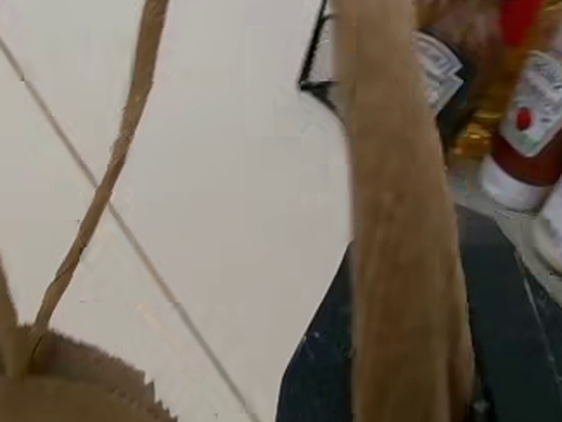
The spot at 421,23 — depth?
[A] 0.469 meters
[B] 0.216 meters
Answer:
A
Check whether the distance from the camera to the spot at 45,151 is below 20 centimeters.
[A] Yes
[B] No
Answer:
B
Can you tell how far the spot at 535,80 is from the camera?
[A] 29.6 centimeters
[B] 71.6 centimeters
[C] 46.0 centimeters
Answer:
C
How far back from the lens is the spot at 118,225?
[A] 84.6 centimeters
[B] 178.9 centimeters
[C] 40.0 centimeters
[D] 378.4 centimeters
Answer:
C
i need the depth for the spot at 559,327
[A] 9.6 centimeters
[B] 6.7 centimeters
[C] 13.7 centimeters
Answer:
B
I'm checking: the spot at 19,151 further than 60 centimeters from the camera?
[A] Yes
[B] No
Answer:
B
